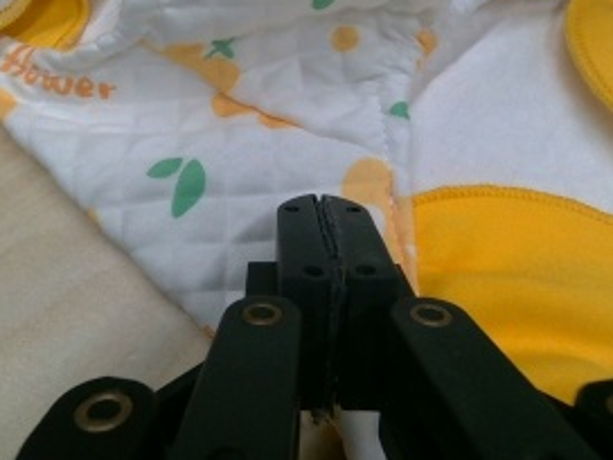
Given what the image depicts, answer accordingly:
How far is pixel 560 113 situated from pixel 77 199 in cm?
12.5

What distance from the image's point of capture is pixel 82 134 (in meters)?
0.10

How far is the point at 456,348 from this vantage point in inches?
2.59

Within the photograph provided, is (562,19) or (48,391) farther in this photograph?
(562,19)

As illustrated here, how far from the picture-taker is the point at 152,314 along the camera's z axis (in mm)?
106

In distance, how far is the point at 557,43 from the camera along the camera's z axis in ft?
0.46

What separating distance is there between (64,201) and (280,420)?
8.3 centimetres

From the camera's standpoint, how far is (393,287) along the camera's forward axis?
3.06 inches

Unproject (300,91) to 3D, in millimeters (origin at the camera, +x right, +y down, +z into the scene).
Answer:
(-1, -32, 114)

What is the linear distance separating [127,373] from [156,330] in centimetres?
1.1

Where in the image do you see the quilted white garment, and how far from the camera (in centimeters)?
(251, 113), 11.1 centimeters

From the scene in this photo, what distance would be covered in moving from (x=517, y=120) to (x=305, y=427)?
98 mm

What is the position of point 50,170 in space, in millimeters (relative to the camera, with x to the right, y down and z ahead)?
(-58, -14, 107)

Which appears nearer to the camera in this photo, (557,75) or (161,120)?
(161,120)

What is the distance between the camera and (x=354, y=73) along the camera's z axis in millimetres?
117

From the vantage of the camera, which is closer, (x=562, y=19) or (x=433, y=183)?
(x=433, y=183)

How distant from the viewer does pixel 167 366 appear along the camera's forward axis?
10.5 centimetres

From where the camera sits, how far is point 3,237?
112 millimetres
